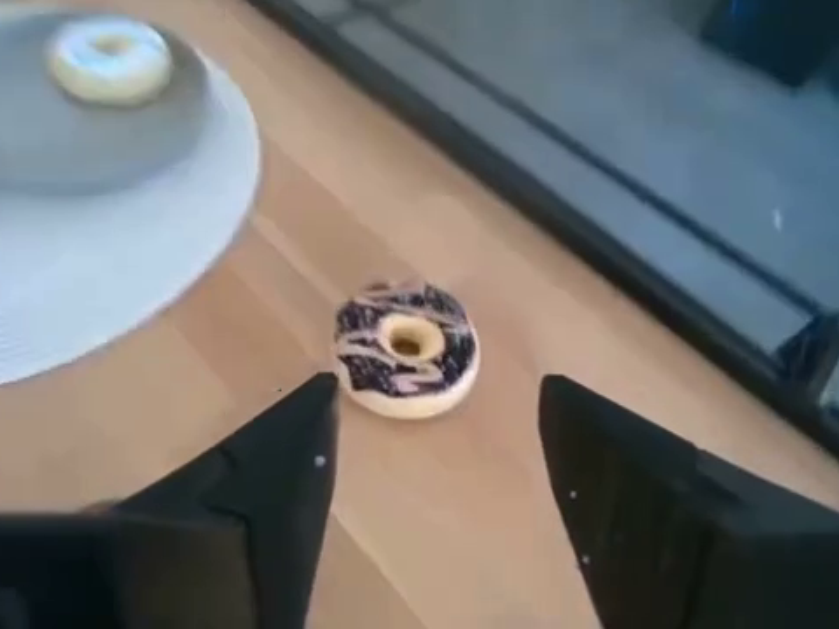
Input: How far is it from the fingertips to the grey plate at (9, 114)? A rough figure will do.
Output: 43 centimetres.
Input: How much higher or lower than the tool line is the cream donut, as seen by the wrist camera? A rough figure will do.
Output: Up by 8 centimetres.
Input: Would the gripper have to move left or right to meet the cream donut?
Output: Left.
